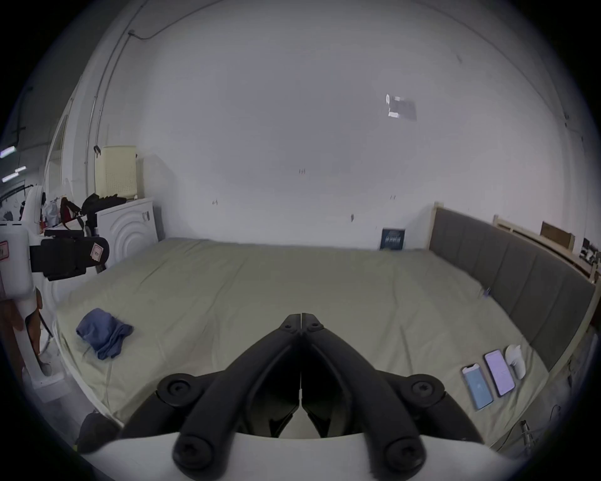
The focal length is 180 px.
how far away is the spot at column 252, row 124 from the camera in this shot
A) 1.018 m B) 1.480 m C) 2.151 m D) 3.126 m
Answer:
A)
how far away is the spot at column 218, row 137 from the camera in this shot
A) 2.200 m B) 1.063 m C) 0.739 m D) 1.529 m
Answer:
B)
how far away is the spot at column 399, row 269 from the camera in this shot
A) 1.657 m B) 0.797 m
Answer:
B)
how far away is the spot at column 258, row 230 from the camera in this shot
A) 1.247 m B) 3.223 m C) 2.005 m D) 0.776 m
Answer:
A)
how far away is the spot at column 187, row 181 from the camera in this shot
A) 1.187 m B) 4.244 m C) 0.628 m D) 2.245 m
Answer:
A)
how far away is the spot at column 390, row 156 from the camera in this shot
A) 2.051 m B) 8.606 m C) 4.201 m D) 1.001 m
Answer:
D)
